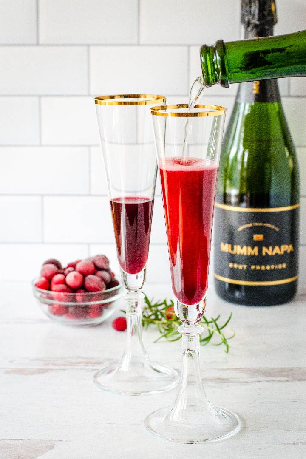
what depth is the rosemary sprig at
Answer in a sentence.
The estimated depth of the rosemary sprig from the camera is 0.883 meters.

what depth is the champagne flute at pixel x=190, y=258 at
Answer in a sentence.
The estimated depth of the champagne flute at pixel x=190, y=258 from the camera is 0.675 meters.

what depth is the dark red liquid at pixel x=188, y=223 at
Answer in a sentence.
The estimated depth of the dark red liquid at pixel x=188, y=223 from the camera is 0.666 meters.

